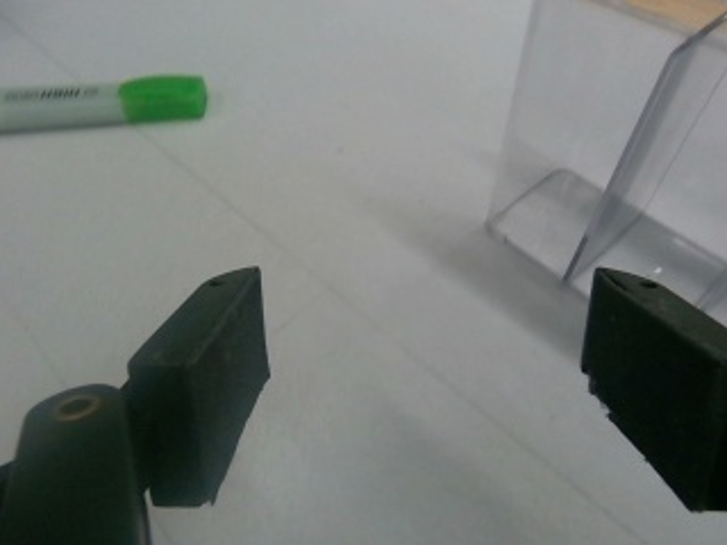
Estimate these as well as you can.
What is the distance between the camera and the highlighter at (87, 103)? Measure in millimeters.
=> 258 millimeters
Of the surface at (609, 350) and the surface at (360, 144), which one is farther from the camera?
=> the surface at (360, 144)
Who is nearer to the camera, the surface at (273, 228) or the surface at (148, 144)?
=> the surface at (273, 228)
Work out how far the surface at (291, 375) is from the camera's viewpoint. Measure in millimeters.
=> 175 millimeters
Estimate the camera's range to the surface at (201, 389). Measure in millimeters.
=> 71 millimeters
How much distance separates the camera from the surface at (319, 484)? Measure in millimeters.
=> 153 millimeters
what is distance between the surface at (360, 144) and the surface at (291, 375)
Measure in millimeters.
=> 128 millimeters
